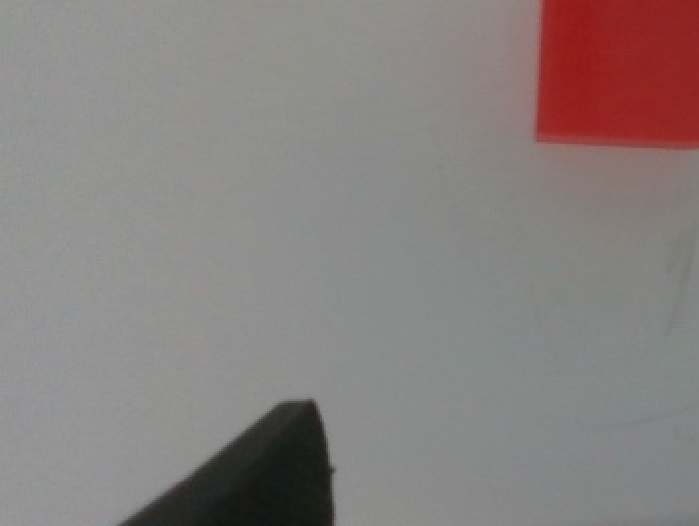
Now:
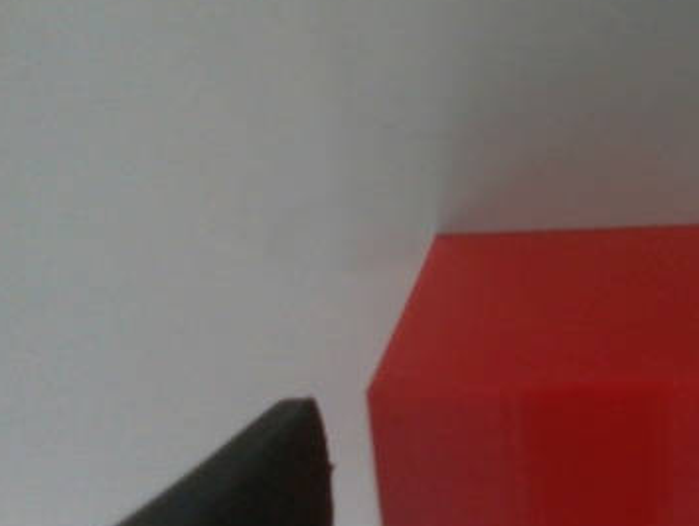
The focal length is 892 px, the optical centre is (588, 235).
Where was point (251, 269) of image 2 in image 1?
[438, 10]
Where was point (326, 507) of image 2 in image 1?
on the gripper
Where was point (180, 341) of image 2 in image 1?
[393, 46]
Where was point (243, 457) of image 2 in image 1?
on the gripper
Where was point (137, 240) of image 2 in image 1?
out of view
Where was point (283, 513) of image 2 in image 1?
on the gripper
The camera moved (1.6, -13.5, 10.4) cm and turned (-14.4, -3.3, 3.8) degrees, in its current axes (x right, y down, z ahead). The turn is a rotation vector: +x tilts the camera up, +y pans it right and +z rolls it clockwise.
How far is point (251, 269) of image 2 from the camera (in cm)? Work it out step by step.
In image 1: (438, 10)
Lens distortion: small
Without the rotation = (438, 10) rotated by (14.4, 3.3, -3.8) degrees = (454, -237)
Parallax in y = -237 - 269 = -506 px
Pixels from centre = -237 - 235 = -472 px
Depth = (focal length * move down - pixels from centre * move ahead) / parallax = (892 * (-13.5) - (-472) * 10.4) / (-506) = (-12042 - (-4908.8)) / (-506) = -7133.2 / (-506) = 14.1 cm
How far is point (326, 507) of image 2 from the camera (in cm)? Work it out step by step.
In image 1: it moves with the camera, so can't triangulate
Depth by eye: about 11.7 cm
